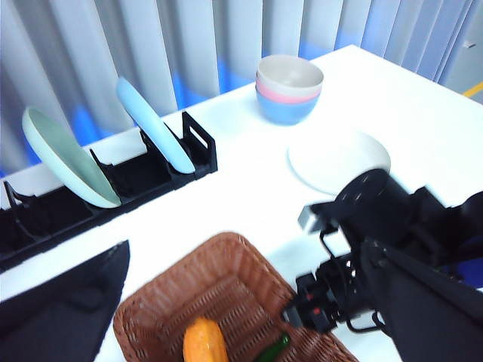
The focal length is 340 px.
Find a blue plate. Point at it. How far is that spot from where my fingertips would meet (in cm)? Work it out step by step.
Where the fingertips would meet: at (247, 250), depth ≈ 13.3 cm
Blue plate: at (155, 124), depth ≈ 52.2 cm
Ahead = object depth - fingertip depth = 52.2 - 13.3 = 38.9 cm
Right of the fingertips ≈ -14.0 cm
Down from the fingertips ≈ -11.3 cm
Total distance = √(ahead² + right² + down²) = √(38.9² + (-14.0)² + (-11.3)²) = 42.9 cm
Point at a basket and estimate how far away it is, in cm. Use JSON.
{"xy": [219, 280], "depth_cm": 51.0}
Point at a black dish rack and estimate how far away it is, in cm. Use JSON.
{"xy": [152, 170], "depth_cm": 66.2}
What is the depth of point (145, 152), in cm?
69.4
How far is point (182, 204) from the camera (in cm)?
63.2
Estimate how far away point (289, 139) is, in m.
0.765
